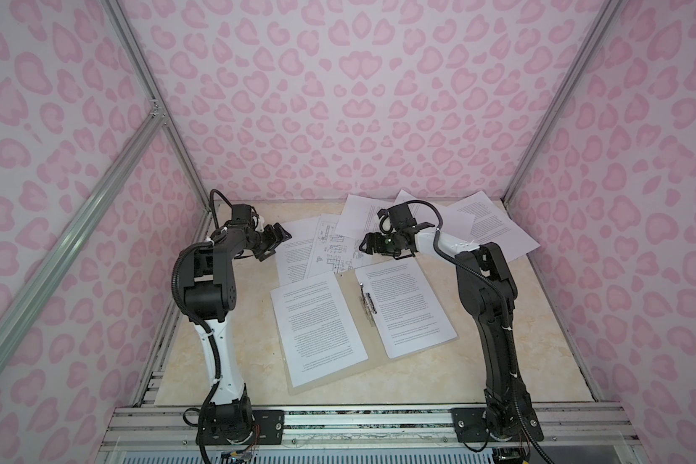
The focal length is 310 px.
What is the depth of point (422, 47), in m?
0.858
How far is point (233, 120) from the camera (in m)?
1.005
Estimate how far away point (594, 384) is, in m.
0.850
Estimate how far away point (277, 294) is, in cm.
98.3
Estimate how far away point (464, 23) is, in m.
0.812
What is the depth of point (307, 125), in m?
1.025
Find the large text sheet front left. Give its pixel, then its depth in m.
(320, 338), 0.887 m
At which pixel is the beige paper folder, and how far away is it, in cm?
(362, 314), 93.1 cm
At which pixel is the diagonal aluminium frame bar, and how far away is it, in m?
(23, 311), 0.524 m
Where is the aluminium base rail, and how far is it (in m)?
(345, 433), 0.744 m
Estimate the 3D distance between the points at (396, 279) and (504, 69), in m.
0.688
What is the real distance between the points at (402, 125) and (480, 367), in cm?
75.5
